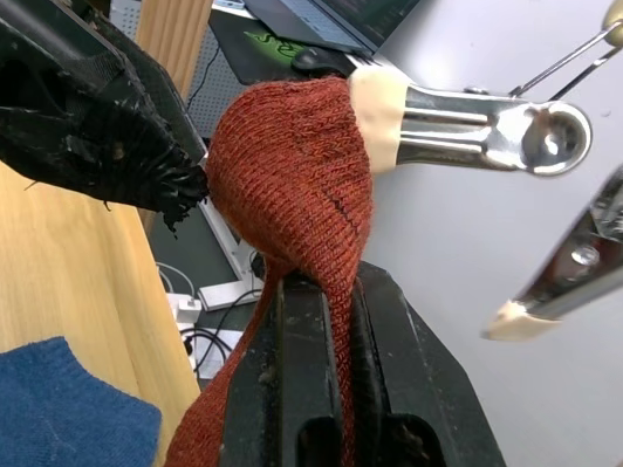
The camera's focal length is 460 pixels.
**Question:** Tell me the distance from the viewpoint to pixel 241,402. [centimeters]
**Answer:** Around 6.2cm.

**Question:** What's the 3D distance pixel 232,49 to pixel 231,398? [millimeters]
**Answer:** Around 827mm.

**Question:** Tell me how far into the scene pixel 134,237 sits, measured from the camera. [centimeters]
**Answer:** Around 33.6cm.

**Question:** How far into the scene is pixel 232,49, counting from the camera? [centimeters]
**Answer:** Around 80.0cm.

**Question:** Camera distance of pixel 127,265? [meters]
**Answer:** Around 0.316m.

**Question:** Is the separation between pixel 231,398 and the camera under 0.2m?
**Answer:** Yes.

